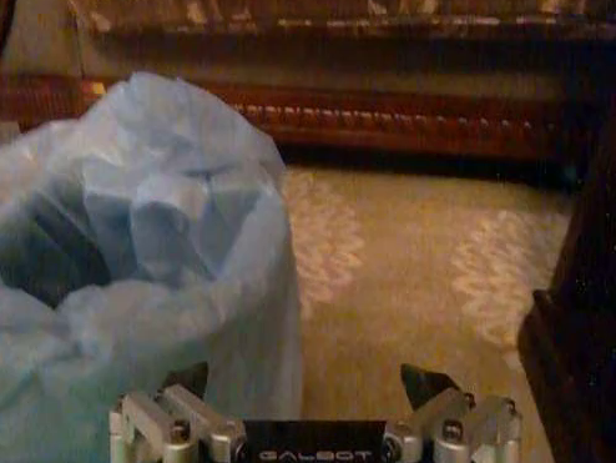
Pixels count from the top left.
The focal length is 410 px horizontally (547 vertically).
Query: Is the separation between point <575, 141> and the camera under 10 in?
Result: nope
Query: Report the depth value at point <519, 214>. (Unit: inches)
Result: It's about 33.4 in away.
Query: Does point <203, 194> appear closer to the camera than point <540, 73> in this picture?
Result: yep
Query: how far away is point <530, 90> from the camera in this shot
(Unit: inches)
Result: Roughly 31.3 in.
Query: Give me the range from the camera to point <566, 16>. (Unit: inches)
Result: I'd say 25.9 in.
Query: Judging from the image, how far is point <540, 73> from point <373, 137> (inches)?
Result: About 12.3 in, straight-line.
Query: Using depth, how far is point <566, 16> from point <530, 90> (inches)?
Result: I get 5.8 in.
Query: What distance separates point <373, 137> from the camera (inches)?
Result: Approximately 33.3 in.
